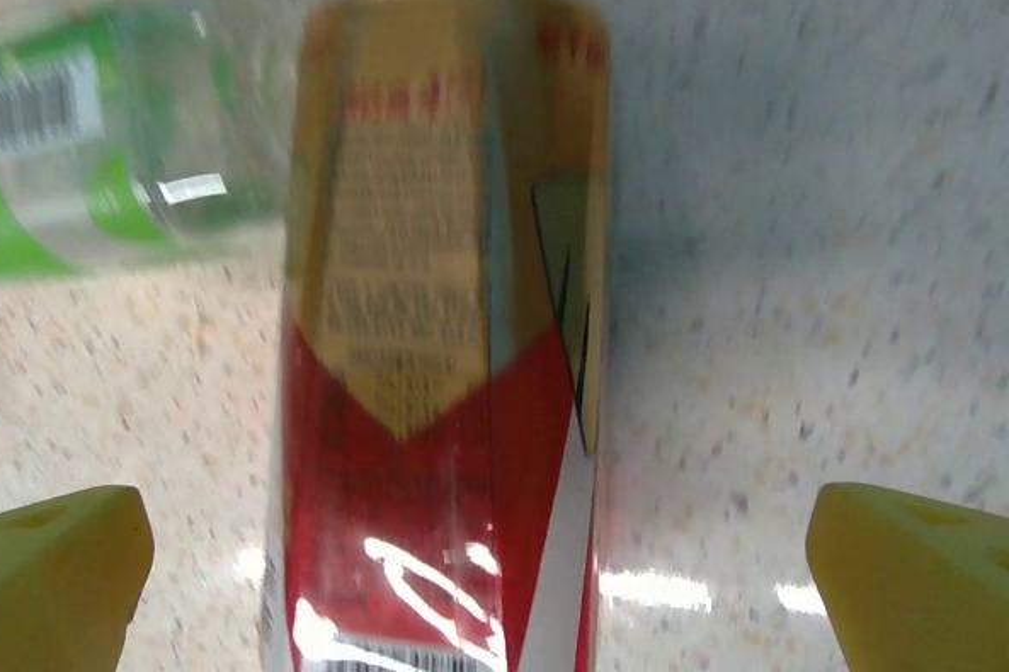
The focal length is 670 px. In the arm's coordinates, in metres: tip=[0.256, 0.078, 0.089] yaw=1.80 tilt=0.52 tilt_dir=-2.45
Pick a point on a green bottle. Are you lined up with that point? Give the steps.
Green bottle: pixel (22, 145)
Where the gripper would land: (499, 484)
Offset right in the image ≈ -0.103 m
Offset up in the image ≈ 0.062 m
Image right, in the arm's axes = (cos(yaw), sin(yaw)) = (cos(1.80), sin(1.80)) = (-0.227, 0.974)
Image up, in the arm's axes = (-sin(yaw), cos(yaw)) = (-0.974, -0.227)
Move = offset right × image right + offset up × image up = -0.103 × (-0.227, 0.974) + 0.062 × (-0.974, -0.227) = (-0.037, -0.114) m
New position = tip + move = (0.256, 0.078) + (-0.037, -0.114) = (0.219, -0.036) m
Length of the move = √((-0.037)² + (-0.114)²) = 0.120 m
Lined up (within 0.02 m)? 0.120 ≥ 0.02, so no
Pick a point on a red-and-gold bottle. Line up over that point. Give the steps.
Red-and-gold bottle: pixel (439, 334)
Where the gripper would land: (499, 484)
Offset right in the image ≈ -0.010 m
Offset up in the image ≈ 0.025 m
Image right, in the arm's axes = (cos(yaw), sin(yaw)) = (cos(1.80), sin(1.80)) = (-0.227, 0.974)
Image up, in the arm's axes = (-sin(yaw), cos(yaw)) = (-0.974, -0.227)
Move = offset right × image right + offset up × image up = -0.010 × (-0.227, 0.974) + 0.025 × (-0.974, -0.227) = (-0.022, -0.015) m
New position = tip + move = (0.256, 0.078) + (-0.022, -0.015) = (0.234, 0.063) m
Length of the move = √((-0.022)² + (-0.015)²) = 0.027 m
Lined up already (within 0.02 m)? 0.027 ≥ 0.02, so no
